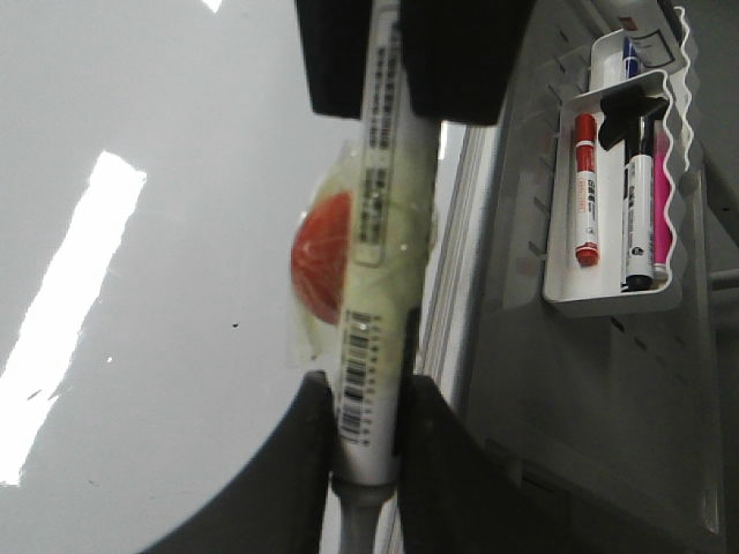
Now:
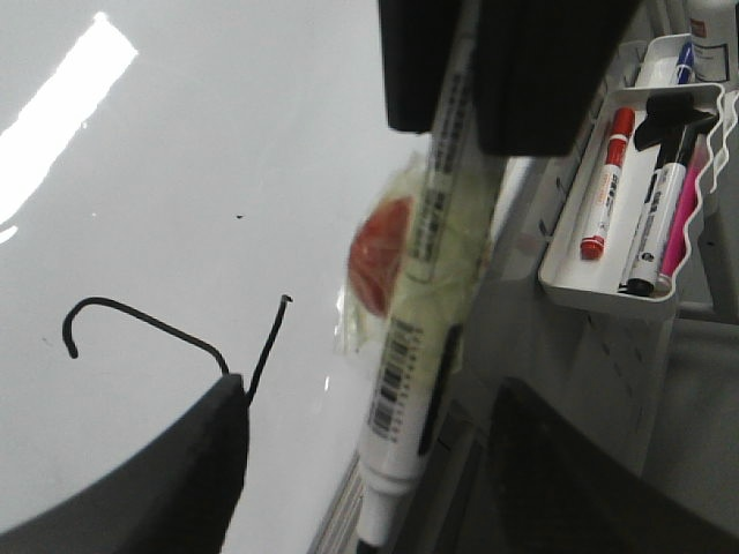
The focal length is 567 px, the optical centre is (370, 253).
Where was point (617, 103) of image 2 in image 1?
[574, 111]
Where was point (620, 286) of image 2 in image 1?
[622, 286]
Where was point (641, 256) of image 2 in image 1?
[631, 252]
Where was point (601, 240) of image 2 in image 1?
[593, 245]
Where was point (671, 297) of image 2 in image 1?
[670, 283]
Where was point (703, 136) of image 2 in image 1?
[659, 122]
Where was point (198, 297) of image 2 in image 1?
[214, 410]
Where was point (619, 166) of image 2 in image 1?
[592, 170]
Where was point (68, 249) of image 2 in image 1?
[93, 398]
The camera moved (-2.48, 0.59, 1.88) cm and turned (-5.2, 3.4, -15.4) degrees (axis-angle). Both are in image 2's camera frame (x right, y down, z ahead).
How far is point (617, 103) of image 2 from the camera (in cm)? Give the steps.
In image 1: (574, 111)
Lens distortion: small
Without the rotation = (574, 111) rotated by (5.2, -3.4, 15.4) degrees = (578, 115)
Disparity in x = 578 - 617 = -39 px
Pixels from centre = 578 - 370 = 208 px
Depth = (focal length × move right - pixels from centre × move ahead) / disparity = (567 × (-2.48) - 208 × 1.88) / (-39) = (-1406.16 - 391.04) / (-39) = -1797.2 / (-39) = 46.1 cm
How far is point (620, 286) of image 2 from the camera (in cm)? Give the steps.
In image 1: (622, 286)
Lens distortion: small
Without the rotation = (622, 286) rotated by (5.2, -3.4, 15.4) degrees = (571, 294)
Disparity in x = 571 - 620 = -49 px
Pixels from centre = 571 - 370 = 201 px
Depth = (focal length × move right - pixels from centre × move ahead) / disparity = (567 × (-2.48) - 201 × 1.88) / (-49) = (-1406.16 - 377.88) / (-49) = -1784.04 / (-49) = 36.4 cm
